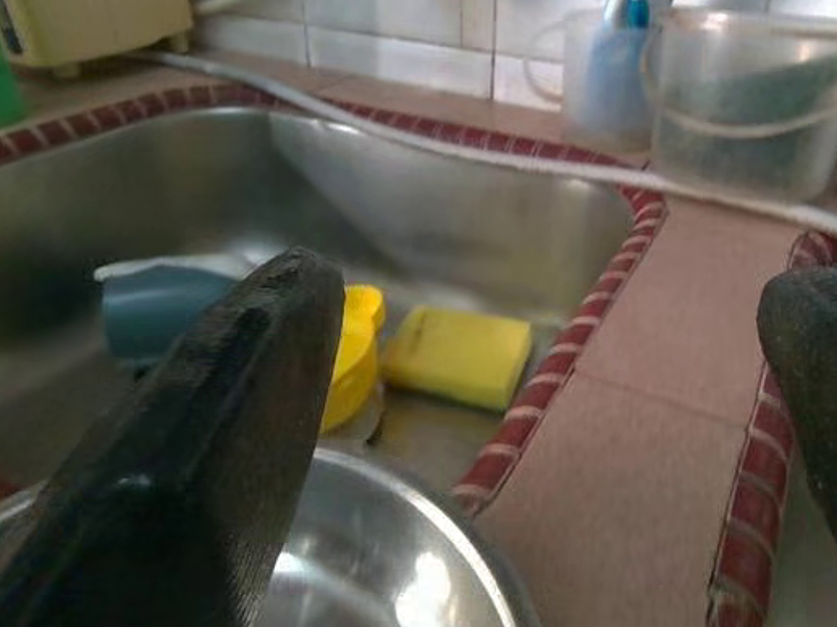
(1) To reach the yellow sponge located at (451, 354), does the white hose located at (807, 217) need to go left or right, judging by the image?
Solution: left
(2) Image question: is the yellow sponge located at (451, 354) up or down from the white hose located at (807, 217)?
Solution: down
